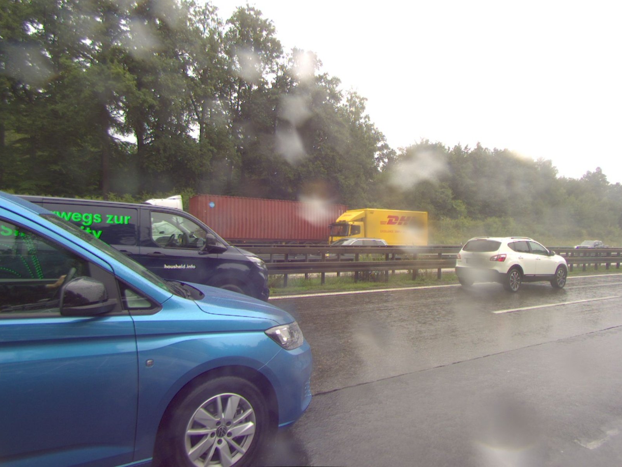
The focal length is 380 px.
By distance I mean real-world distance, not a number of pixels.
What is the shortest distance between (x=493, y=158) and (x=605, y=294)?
248 ft

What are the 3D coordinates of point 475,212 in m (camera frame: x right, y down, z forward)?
(32.44, -4.05, 76.21)

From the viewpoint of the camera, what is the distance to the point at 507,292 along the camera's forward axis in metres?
11.1

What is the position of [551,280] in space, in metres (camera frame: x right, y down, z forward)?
(7.71, 1.43, 12.41)

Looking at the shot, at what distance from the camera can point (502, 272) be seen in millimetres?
11388

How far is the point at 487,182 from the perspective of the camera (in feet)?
259

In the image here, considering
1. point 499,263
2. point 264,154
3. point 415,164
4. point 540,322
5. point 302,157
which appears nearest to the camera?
point 499,263

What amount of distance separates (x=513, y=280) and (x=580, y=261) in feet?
43.2

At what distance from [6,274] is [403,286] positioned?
36.0ft

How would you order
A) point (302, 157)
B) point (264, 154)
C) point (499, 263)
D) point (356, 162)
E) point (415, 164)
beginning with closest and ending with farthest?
point (499, 263), point (264, 154), point (302, 157), point (356, 162), point (415, 164)

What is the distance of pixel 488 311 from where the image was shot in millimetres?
11031

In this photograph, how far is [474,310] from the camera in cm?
1135

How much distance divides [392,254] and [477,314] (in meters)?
4.41

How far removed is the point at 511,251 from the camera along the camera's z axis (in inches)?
456

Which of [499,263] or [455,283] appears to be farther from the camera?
[455,283]

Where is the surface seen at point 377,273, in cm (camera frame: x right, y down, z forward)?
(235, 135, 1356)

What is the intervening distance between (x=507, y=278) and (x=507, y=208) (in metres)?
76.6

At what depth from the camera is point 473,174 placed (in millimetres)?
79902

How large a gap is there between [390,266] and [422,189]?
57110 mm

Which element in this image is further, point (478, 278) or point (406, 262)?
point (406, 262)

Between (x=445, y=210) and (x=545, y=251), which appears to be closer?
(x=545, y=251)

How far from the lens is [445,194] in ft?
220

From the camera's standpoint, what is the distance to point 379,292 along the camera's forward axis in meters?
13.1
